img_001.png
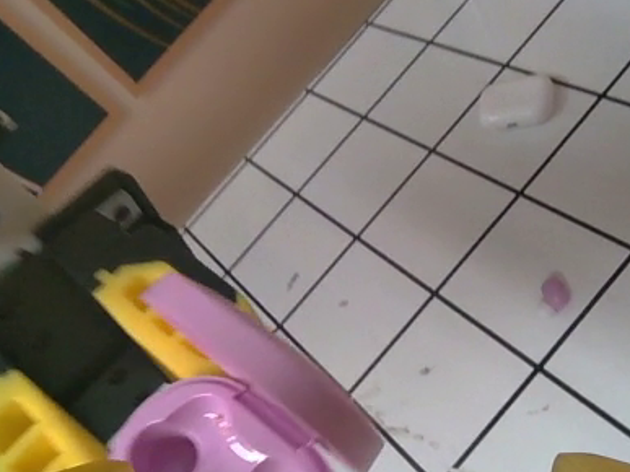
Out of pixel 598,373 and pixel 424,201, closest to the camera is pixel 598,373.
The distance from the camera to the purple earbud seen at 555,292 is 42.4 cm.
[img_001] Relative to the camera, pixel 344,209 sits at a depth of 57.9 cm.
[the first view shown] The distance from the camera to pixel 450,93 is 58.4 cm.
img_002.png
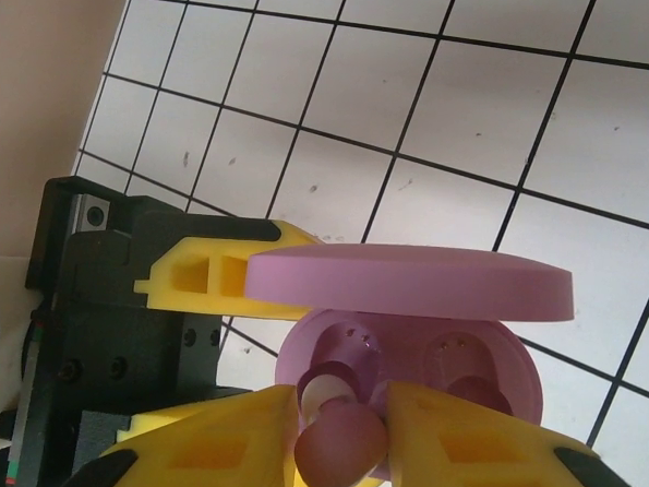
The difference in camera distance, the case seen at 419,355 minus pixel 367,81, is -27.3 cm.
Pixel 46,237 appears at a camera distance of 12.4 cm.
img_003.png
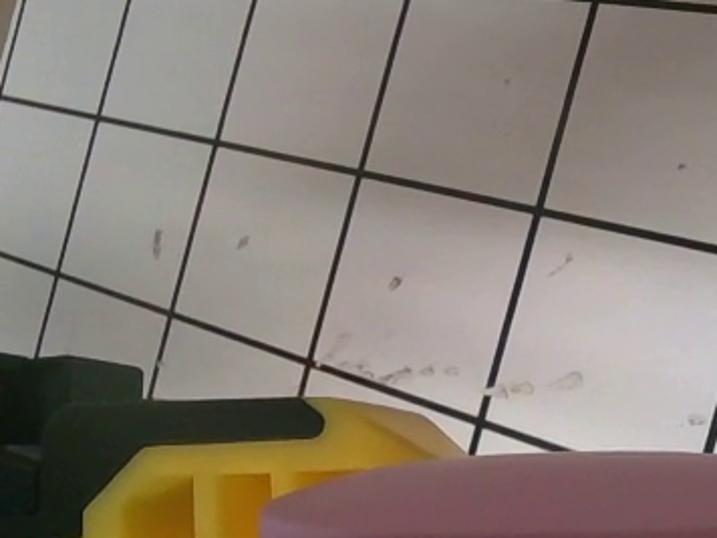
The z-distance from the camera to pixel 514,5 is 37.9 cm.
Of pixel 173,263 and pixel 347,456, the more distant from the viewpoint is pixel 173,263.
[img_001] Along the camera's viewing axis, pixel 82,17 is 63.4 cm out.
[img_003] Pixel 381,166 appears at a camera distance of 40.6 cm.
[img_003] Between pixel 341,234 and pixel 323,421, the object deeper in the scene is pixel 341,234.
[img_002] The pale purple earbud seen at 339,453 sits 8.2 cm from the camera.
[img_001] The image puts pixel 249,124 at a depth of 73.6 cm.
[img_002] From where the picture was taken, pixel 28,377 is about 11.4 cm away.
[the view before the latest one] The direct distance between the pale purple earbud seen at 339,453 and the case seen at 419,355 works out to 2.9 cm.
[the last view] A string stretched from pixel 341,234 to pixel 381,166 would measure 4.0 cm.
